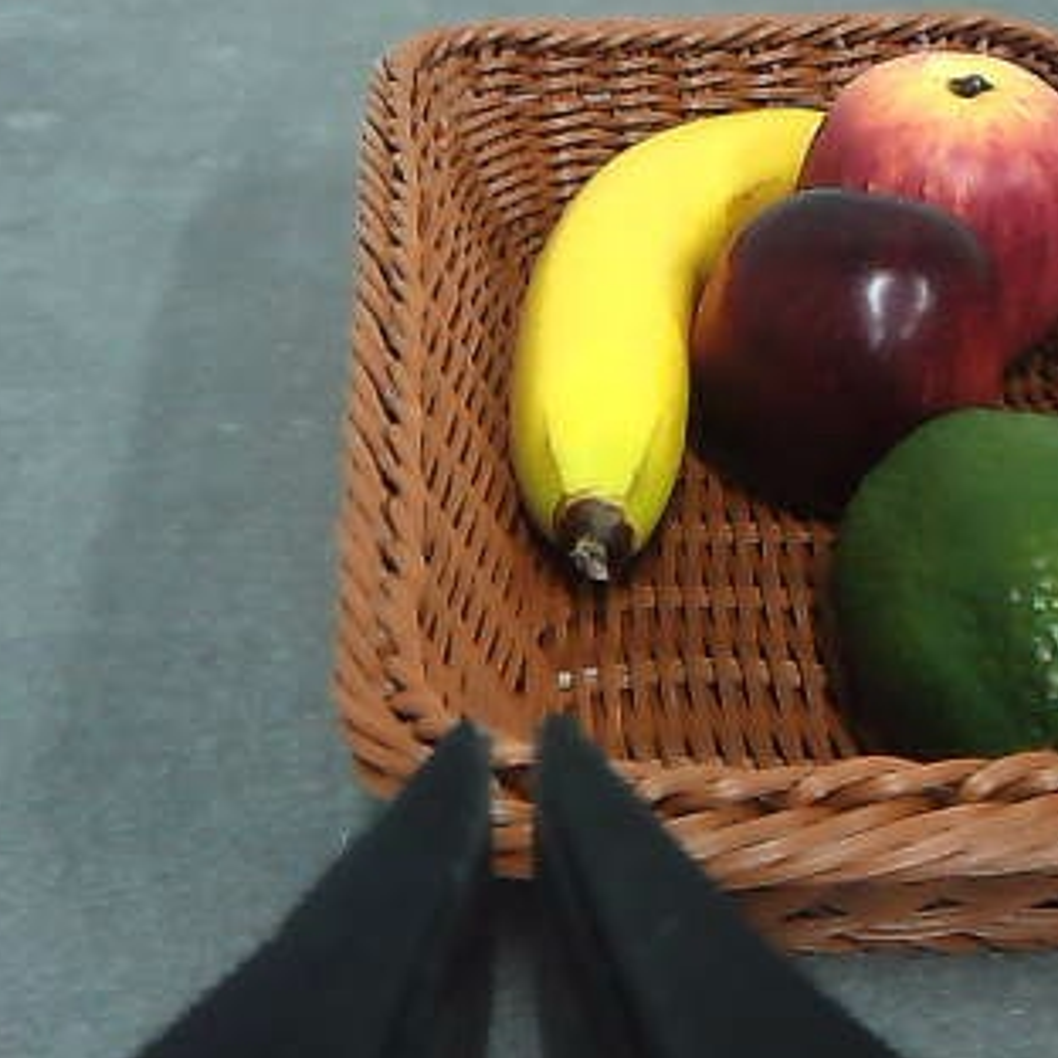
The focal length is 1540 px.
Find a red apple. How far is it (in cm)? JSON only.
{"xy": [964, 164], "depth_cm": 33.6}
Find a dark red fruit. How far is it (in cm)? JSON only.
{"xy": [842, 337], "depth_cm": 30.1}
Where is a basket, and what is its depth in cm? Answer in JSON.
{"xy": [425, 428], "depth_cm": 26.2}
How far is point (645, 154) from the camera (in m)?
0.383
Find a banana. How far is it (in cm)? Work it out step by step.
Position in the image: (615, 323)
Edges: (534, 275), (691, 338)
Size in pixels = sqrt((691 - 534)^2 + (338 - 275)^2) = 169 px
Actual size: about 3.8 cm
Depth = focal length * actual size / size in pixels = 1540 * 3.8 / 169 = 34.6 cm
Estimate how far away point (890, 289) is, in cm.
30.0
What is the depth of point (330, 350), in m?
0.405
